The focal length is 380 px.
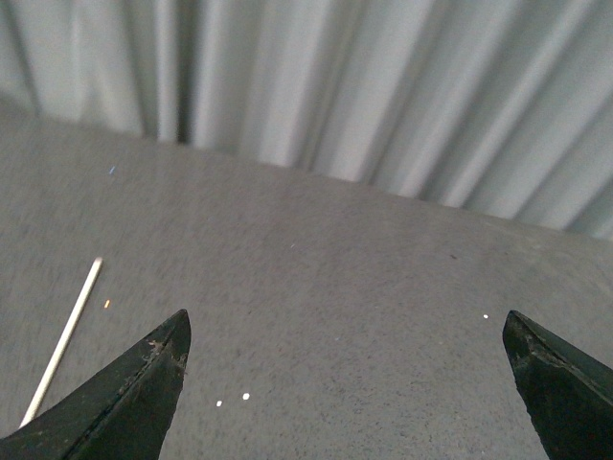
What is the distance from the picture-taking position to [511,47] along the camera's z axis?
574 mm

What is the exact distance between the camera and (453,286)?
1.784 ft

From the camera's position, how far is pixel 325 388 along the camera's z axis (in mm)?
370

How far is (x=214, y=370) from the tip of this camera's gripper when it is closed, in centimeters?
28.9

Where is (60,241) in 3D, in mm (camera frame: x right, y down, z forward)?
(-270, 7, 415)

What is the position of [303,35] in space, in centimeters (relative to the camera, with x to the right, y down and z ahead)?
(-0.5, -28.5, 54.5)

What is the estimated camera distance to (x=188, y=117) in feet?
2.077

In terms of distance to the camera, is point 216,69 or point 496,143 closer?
point 216,69

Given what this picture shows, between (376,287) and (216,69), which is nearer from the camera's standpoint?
(376,287)

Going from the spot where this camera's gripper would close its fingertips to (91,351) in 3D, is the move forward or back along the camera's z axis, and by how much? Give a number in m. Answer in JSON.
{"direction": "forward", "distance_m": 0.234}

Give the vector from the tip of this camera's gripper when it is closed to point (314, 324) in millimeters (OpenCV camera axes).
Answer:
(1, 78, 324)

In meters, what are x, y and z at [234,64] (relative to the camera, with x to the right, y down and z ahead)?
(-0.110, -0.257, 0.574)

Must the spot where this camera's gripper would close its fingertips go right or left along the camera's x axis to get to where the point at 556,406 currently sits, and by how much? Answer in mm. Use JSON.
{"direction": "right", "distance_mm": 45}

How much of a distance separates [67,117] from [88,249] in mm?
311

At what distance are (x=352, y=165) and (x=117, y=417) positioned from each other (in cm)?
64.3

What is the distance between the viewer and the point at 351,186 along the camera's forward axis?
68.2 cm

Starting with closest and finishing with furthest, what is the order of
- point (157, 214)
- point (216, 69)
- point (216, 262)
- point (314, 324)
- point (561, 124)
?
point (314, 324), point (216, 262), point (157, 214), point (216, 69), point (561, 124)

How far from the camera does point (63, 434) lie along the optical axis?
60mm

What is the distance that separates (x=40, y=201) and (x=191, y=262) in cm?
19.6

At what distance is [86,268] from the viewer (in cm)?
39.7

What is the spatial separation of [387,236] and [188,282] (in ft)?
1.025

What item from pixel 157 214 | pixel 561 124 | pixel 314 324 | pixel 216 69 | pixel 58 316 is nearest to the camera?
pixel 58 316

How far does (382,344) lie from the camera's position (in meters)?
0.429

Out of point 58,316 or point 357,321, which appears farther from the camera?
point 357,321

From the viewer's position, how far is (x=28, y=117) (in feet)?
1.865

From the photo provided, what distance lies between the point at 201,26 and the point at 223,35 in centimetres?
3.4

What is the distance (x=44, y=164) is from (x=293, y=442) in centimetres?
46.8
